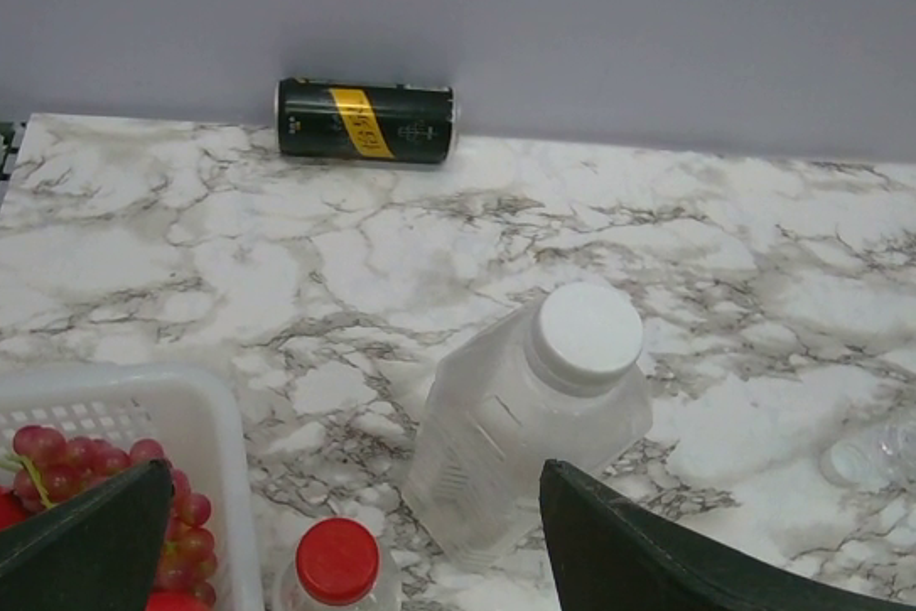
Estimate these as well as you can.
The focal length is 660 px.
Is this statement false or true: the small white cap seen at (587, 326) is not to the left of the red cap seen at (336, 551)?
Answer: true
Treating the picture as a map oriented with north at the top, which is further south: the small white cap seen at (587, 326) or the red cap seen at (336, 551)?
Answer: the red cap
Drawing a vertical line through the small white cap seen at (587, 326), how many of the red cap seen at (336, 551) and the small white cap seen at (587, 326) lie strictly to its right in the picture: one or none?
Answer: none
